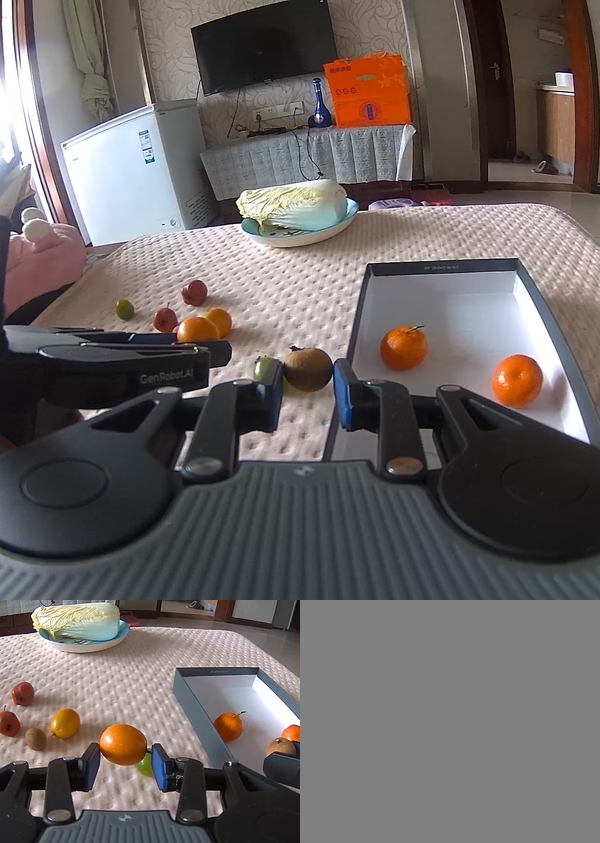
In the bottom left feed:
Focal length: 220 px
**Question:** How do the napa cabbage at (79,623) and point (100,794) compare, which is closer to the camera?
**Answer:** point (100,794)

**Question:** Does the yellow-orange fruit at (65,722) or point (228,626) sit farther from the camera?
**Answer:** point (228,626)

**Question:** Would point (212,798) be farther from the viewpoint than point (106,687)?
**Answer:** No

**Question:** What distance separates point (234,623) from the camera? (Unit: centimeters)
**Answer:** 254.9

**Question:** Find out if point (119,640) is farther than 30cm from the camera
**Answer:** Yes

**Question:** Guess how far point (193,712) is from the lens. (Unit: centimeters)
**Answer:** 28.5

